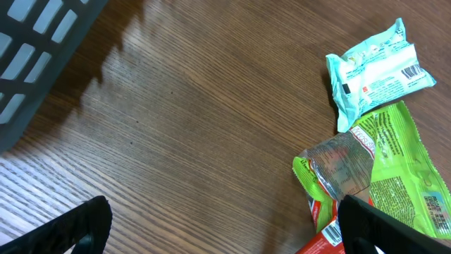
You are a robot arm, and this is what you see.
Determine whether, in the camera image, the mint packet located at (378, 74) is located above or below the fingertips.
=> Above
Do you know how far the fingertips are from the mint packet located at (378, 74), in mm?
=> Around 224 millimetres
